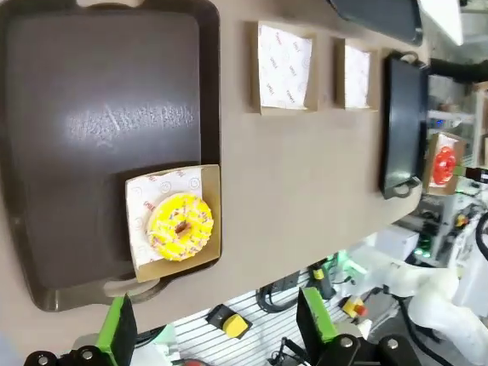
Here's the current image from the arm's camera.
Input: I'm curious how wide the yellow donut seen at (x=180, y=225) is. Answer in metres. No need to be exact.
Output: Approx. 0.09 m
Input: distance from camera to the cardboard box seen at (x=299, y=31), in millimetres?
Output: Approx. 458 mm
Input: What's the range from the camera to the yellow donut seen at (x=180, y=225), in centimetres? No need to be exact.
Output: Approx. 41 cm
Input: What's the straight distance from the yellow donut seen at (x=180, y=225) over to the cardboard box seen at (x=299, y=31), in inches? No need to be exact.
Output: Approx. 15 in
